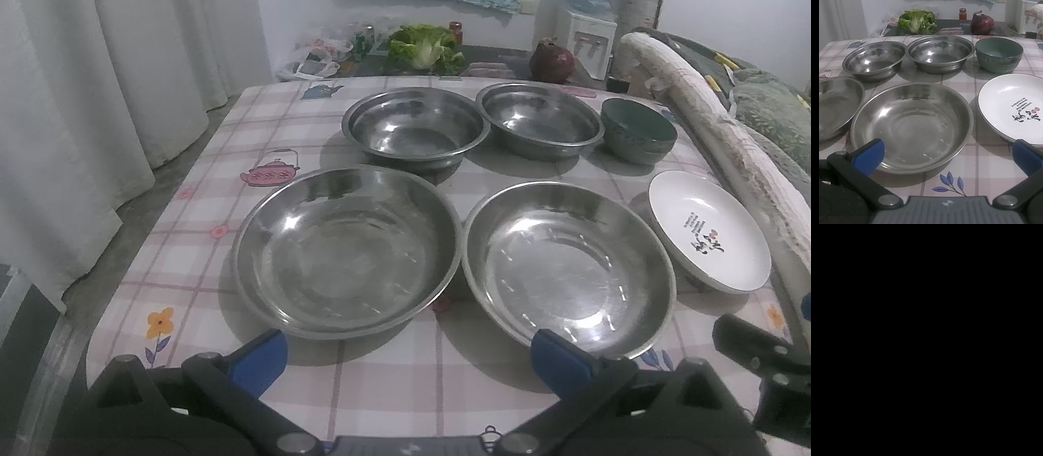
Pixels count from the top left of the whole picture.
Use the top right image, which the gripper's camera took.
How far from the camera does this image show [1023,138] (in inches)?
11.72

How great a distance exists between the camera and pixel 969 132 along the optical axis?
0.937 ft

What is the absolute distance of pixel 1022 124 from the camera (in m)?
0.315

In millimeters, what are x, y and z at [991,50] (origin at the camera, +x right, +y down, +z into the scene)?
(154, -156, 481)

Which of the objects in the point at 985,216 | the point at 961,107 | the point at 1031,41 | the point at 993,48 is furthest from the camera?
the point at 1031,41

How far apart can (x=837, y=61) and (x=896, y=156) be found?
1.398 feet

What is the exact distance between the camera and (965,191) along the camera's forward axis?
0.831 ft

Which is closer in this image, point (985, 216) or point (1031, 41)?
point (985, 216)

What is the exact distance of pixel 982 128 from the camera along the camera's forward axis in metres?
0.332

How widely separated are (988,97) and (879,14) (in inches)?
77.84

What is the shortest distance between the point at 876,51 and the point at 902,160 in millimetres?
336

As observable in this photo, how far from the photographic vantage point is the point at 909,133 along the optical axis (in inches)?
13.27

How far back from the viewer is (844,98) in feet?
1.344

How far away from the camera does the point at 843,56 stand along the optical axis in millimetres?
590

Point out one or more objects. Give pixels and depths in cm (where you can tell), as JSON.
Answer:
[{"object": "green bowl", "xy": [999, 53]}, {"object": "white printed plate", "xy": [1026, 109], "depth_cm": 34.0}]

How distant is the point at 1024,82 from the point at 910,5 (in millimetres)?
2095

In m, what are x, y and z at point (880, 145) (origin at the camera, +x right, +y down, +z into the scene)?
(-0.032, 0.021, 0.123)

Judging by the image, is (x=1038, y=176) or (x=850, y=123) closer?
(x=1038, y=176)
